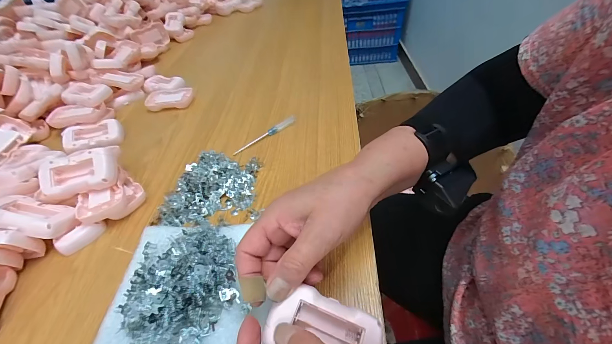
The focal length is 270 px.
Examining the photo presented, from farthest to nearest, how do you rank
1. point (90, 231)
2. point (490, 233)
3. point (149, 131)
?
1. point (149, 131)
2. point (90, 231)
3. point (490, 233)

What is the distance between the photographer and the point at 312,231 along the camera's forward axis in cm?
20.5

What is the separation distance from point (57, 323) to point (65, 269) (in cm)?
6.3

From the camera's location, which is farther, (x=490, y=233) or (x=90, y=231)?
(x=90, y=231)

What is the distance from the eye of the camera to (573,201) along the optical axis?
193 millimetres

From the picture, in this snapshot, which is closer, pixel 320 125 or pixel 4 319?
pixel 4 319

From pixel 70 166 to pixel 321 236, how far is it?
35.7 centimetres

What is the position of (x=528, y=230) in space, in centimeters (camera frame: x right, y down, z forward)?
(19.2, 5.0, 23.3)

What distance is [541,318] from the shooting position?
0.715ft

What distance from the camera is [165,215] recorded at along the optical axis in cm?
34.6

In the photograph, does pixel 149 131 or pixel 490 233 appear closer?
pixel 490 233

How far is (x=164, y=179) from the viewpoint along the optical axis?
41.1 centimetres

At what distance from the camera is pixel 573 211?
19.4 centimetres

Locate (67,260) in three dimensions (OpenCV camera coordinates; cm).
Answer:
(-28.5, 10.6, 32.4)

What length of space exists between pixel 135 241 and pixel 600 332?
43.4cm

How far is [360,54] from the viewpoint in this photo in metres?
2.036

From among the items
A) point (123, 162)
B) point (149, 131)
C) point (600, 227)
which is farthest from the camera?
point (149, 131)

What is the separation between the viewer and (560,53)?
225 mm

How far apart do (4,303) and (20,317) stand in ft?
0.107

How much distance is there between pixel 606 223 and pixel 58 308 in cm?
48.7

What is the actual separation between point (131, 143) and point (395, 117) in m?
0.899

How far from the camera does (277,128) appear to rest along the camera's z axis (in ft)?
1.498

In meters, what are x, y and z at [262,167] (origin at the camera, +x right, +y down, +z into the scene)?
(-0.065, -0.006, 0.403)
